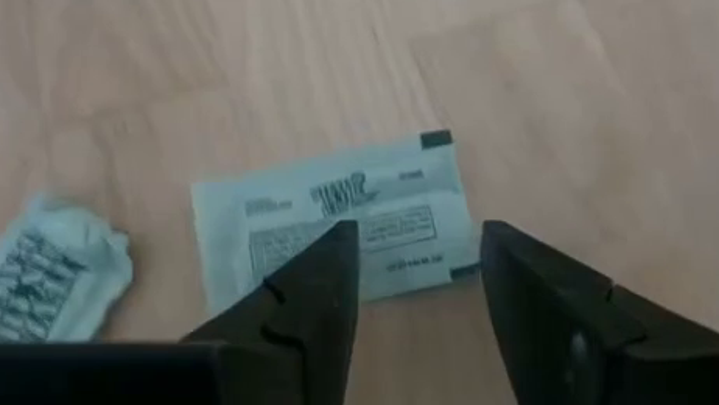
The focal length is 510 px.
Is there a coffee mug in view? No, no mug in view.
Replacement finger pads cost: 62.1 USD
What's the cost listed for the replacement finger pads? 62.1 USD
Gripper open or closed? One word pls Open
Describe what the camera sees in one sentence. Two pale printed packets lie on a light wood-look surface, with dark gripper fingers at the bottom of the frame.
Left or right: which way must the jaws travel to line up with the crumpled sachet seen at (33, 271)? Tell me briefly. left
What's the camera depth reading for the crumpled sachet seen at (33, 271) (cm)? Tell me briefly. Depth: 11.2 centimetres.
